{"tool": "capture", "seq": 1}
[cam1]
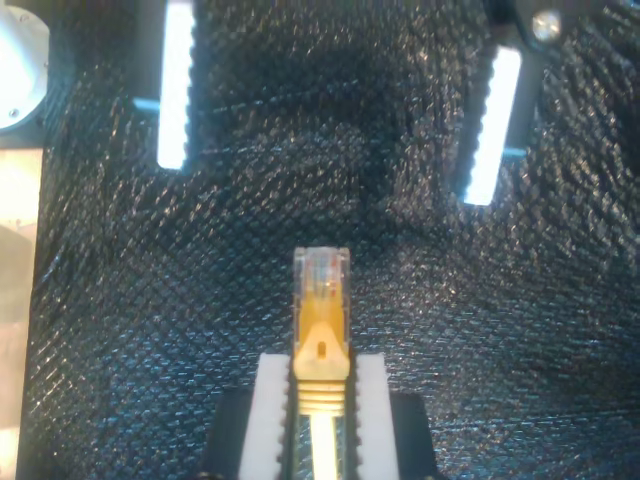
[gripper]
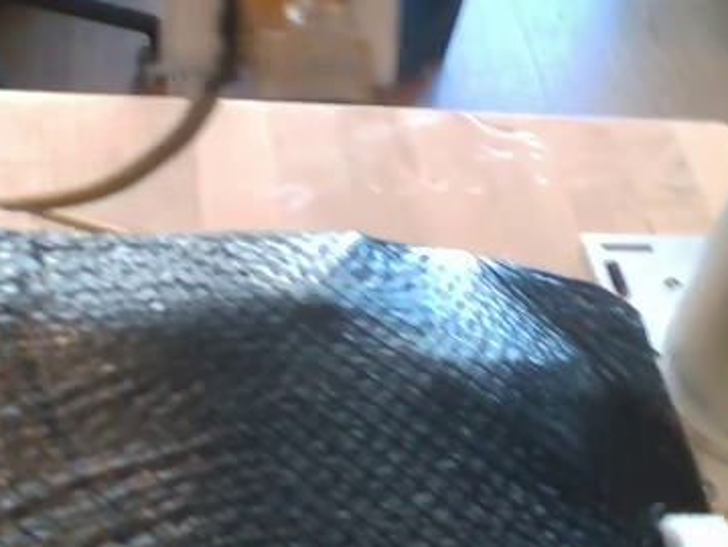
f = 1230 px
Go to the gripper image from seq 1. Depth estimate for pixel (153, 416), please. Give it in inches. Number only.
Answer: 18.3
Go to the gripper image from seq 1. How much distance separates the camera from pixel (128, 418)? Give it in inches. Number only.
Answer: 18.2
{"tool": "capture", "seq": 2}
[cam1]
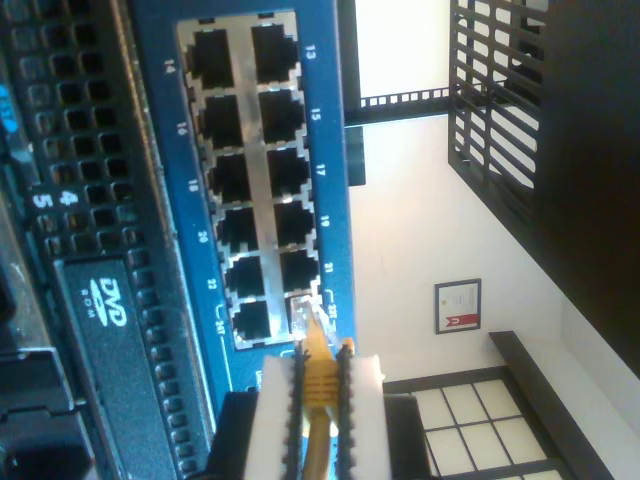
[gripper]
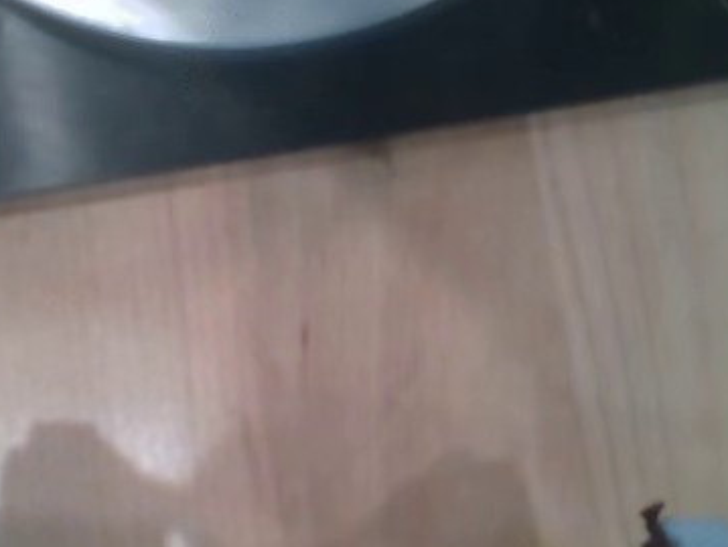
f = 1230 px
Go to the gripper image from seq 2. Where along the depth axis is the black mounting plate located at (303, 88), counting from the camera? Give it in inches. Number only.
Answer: 6.1
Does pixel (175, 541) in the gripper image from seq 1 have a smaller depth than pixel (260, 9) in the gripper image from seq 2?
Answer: No
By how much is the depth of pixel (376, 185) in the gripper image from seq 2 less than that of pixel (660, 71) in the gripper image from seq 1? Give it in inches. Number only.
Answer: 73.4
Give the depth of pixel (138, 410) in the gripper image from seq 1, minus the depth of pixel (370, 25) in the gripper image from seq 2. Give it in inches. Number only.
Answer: 12.4
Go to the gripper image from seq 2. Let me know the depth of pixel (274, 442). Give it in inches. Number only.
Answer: 6.7
